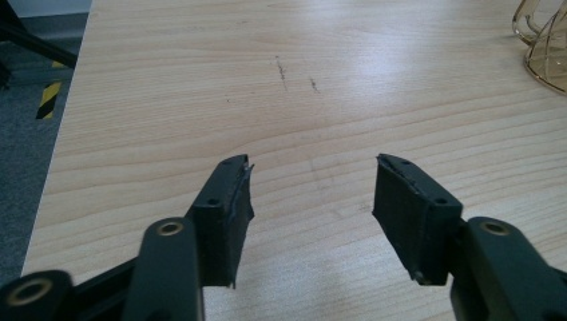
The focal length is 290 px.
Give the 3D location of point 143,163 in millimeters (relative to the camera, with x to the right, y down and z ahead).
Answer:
(-80, 2, 167)

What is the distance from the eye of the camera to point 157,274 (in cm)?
5.5

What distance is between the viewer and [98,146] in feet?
0.568

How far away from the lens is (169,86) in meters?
0.205

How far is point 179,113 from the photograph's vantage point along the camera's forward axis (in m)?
0.191

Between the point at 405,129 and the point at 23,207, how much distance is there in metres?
1.025

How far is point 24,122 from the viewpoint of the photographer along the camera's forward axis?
0.996m

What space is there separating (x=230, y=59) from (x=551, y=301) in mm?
222

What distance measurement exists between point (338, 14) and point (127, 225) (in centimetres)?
25.0

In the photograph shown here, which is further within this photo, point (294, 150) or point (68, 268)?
point (294, 150)

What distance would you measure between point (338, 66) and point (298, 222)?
0.135 meters

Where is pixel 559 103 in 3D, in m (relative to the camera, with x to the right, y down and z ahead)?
(0.204, -0.041, 0.212)

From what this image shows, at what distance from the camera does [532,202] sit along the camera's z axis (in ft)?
0.532

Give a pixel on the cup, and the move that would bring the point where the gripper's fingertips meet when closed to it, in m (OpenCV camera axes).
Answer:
[544, 46], offset (0.203, -0.099, 0.121)

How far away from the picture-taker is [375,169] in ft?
0.561

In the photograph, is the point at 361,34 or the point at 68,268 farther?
the point at 361,34

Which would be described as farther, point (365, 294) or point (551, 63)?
point (551, 63)

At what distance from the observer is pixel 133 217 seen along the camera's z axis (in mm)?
148
